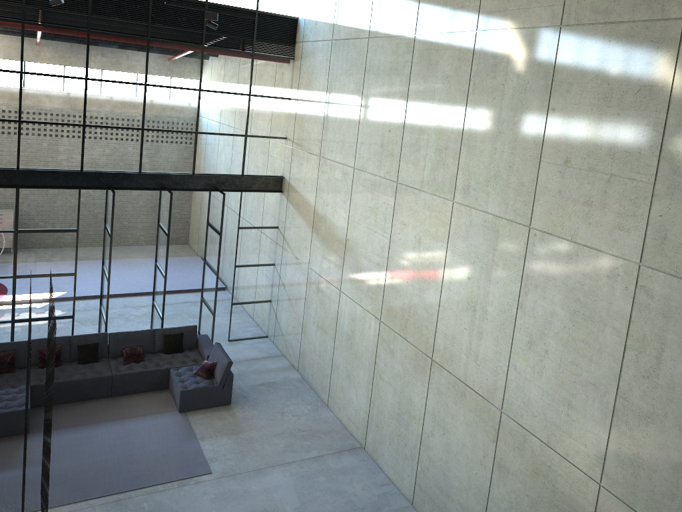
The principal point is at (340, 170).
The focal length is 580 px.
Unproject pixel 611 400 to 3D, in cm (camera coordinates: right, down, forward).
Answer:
(267, 226, 576)

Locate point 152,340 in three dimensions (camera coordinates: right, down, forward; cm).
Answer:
(-370, 333, 1149)

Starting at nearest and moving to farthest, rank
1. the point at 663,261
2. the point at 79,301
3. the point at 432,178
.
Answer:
the point at 663,261 → the point at 432,178 → the point at 79,301

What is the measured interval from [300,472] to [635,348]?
5732 mm

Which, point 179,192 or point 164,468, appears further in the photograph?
point 179,192

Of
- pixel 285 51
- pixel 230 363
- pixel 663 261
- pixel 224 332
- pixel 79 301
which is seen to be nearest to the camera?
pixel 663 261

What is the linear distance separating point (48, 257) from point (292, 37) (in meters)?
6.66

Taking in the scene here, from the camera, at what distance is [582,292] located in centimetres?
610

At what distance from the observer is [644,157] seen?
18.2 feet

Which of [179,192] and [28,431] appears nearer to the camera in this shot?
[28,431]

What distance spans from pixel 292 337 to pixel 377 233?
165 inches

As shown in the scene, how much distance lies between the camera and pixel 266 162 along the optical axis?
1304 centimetres

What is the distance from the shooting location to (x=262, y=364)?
12.4 m

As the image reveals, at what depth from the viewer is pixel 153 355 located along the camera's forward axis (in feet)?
37.6

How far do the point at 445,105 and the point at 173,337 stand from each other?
720cm

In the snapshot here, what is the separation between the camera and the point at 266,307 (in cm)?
1364

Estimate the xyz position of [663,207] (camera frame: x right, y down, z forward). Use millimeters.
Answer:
(2953, 340, 5360)

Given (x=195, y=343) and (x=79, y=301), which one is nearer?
(x=195, y=343)

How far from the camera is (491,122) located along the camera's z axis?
7381 millimetres

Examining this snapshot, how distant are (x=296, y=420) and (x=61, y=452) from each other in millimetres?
3800

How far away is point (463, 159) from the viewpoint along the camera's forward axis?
7.83m

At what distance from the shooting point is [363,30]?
1027 cm

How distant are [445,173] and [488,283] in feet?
5.39
